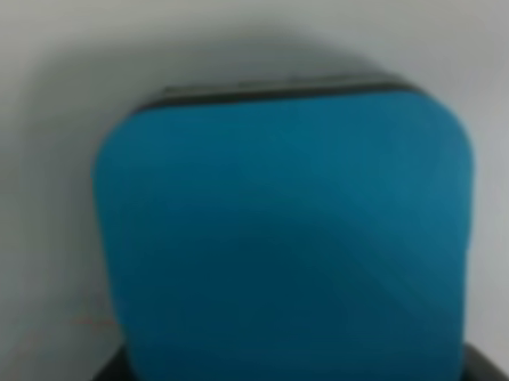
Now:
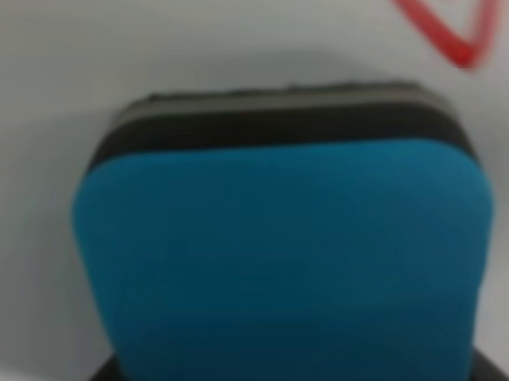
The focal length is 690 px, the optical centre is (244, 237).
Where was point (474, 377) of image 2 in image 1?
on the gripper
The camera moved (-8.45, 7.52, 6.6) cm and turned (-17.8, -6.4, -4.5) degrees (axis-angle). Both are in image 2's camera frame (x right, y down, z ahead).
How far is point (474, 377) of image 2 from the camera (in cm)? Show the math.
Match in image 1: it moves with the camera, so can't triangulate
Depth ≈ 9.9 cm
